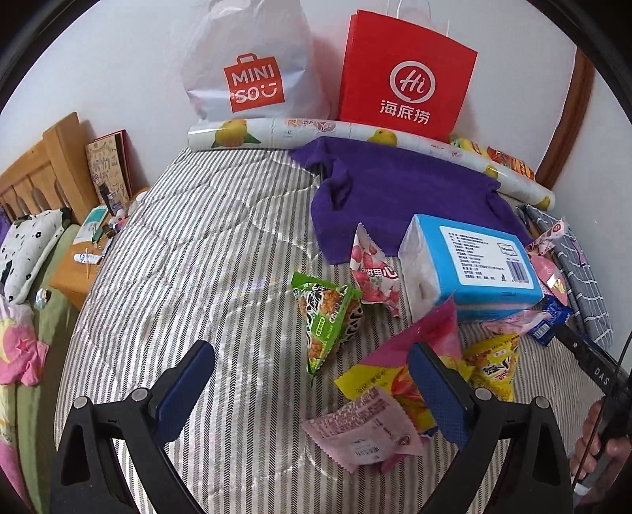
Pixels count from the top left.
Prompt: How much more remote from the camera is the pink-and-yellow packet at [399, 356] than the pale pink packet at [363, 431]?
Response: 3.0 cm

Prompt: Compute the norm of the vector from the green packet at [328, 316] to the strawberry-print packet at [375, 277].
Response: 5.5 cm

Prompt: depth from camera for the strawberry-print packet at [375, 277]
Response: 18.1 cm

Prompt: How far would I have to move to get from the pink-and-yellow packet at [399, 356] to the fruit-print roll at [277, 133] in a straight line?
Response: 35.5 cm

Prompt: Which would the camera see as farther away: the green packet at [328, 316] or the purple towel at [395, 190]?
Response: the purple towel

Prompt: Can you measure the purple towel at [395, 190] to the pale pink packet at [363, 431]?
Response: 31.2 cm

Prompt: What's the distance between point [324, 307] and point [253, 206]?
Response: 18.6 cm

